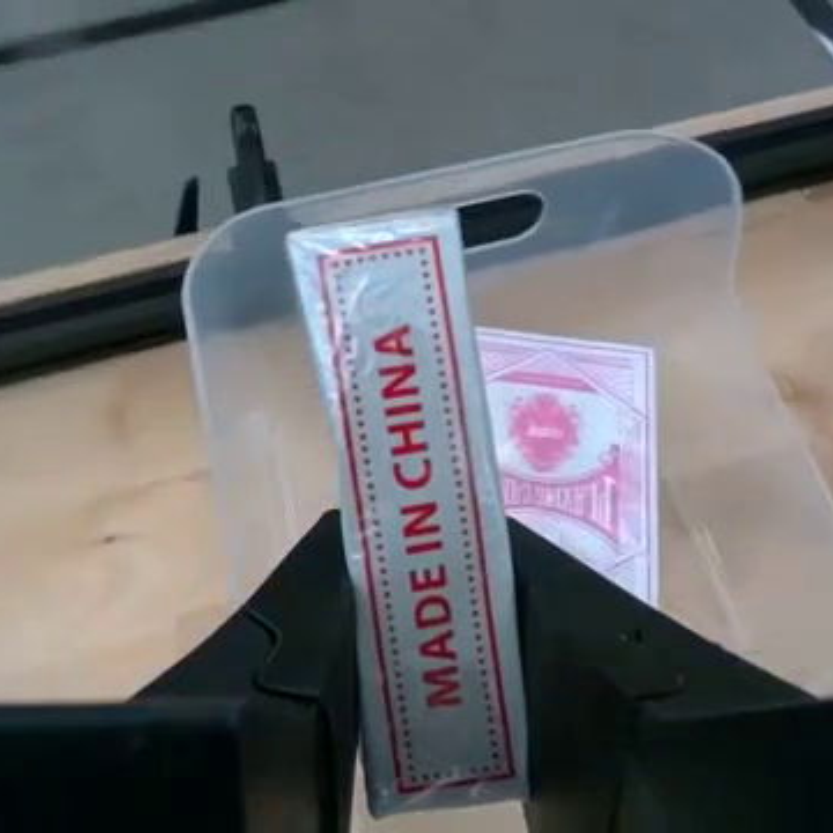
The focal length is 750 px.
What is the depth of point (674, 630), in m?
0.069
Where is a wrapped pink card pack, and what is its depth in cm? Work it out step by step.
Location: (415, 498)
Opposite edges: (340, 524), (500, 500)
Apparent size = sqrt((500 - 340)^2 + (524 - 500)^2) = 162 px
Physical size: about 1.7 cm
Depth = focal length * physical size / apparent size = 750 * 1.7 / 162 = 7.9 cm
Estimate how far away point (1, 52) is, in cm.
162.4
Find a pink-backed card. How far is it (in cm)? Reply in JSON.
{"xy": [565, 452], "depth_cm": 21.6}
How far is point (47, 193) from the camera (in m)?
1.437
